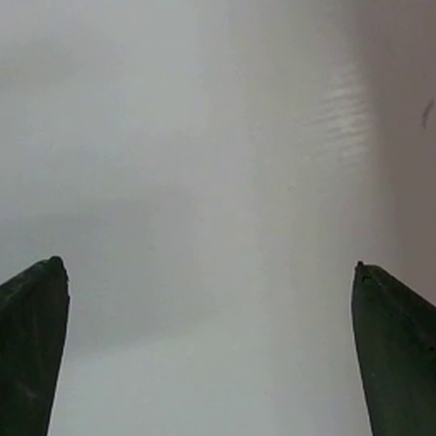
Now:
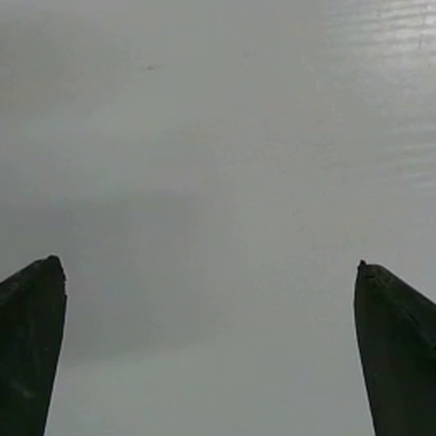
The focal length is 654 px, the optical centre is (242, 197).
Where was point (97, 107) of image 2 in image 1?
out of view
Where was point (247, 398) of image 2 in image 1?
out of view
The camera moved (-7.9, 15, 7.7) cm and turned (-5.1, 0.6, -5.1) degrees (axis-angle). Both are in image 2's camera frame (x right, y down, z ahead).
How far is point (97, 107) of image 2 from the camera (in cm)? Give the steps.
Same point in image 1: out of view, so can't triangulate
Depth by eye ≈ 26.0 cm
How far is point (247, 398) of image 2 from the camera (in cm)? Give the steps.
Same point in image 1: out of view, so can't triangulate
Depth by eye ≈ 28.9 cm
